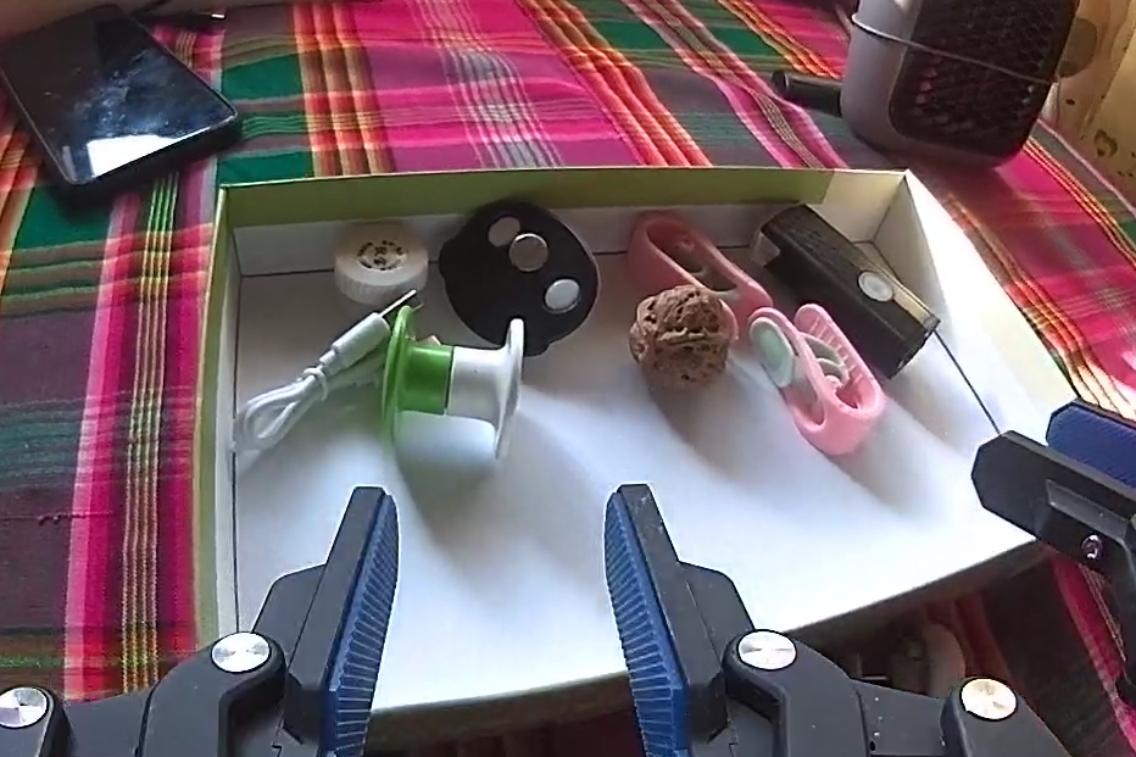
Input: After mirroring the image top-to-bottom, which would appear higher, the black round fob or the dark phone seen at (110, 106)?
Output: the black round fob
Input: Turn the picture upside down. Is the dark phone now to the right or left of the black round fob?
Output: right
Input: Answer false or true: the black round fob is to the left of the dark phone.
Output: false
